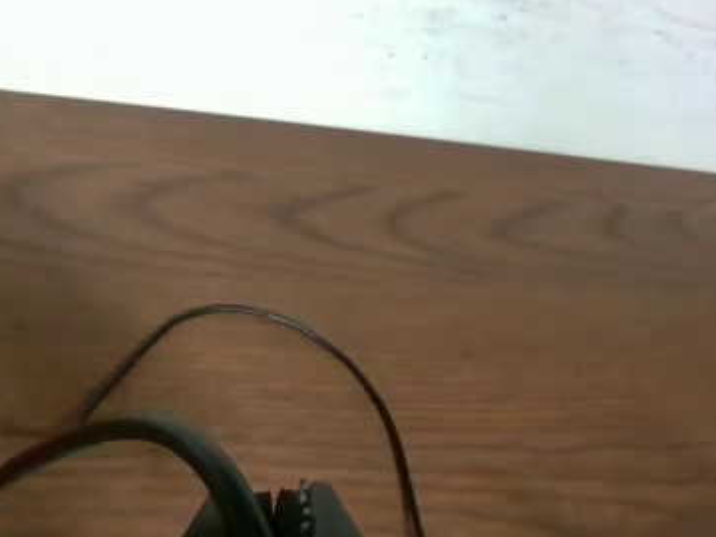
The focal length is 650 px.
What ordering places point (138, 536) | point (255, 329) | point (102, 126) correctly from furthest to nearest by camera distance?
1. point (102, 126)
2. point (255, 329)
3. point (138, 536)

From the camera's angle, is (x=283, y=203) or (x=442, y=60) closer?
(x=283, y=203)

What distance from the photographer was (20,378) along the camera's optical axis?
34.1cm

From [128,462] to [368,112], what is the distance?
361 mm

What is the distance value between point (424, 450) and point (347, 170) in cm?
24.3

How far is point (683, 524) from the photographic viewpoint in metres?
0.476

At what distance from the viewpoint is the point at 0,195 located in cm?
40.2

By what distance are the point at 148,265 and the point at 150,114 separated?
0.479 feet

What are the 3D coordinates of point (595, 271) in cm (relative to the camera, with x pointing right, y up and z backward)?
(20.7, -0.3, -60.3)

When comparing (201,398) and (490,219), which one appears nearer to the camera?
(201,398)

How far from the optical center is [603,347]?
55.0 cm

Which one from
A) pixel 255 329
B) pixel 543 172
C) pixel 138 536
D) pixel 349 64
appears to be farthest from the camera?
pixel 543 172

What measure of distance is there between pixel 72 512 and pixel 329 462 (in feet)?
0.494

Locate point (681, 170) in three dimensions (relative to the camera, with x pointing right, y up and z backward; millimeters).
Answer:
(353, 108, -768)

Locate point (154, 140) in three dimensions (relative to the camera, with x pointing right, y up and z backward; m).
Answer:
(-0.157, 0.099, -0.484)

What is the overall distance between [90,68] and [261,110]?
140mm

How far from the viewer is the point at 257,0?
0.456 metres

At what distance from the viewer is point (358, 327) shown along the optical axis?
18.13 inches

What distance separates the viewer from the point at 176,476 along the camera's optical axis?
1.139ft

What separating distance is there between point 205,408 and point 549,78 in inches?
16.55

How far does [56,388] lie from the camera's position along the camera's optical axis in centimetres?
34.6

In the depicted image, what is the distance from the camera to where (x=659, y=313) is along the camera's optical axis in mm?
605

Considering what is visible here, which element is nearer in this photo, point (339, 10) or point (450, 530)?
point (450, 530)
